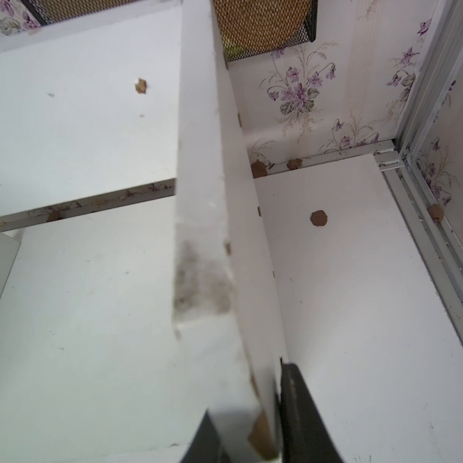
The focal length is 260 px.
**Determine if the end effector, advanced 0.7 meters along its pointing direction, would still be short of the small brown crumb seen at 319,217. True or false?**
False

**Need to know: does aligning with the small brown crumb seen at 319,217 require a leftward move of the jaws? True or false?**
False

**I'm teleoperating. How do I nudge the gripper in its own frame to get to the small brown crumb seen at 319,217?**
Right by 0.110 meters, down by 0.098 meters and forward by 0.359 meters

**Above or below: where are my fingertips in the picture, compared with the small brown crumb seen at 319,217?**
Below

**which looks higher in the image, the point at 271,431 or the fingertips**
The fingertips

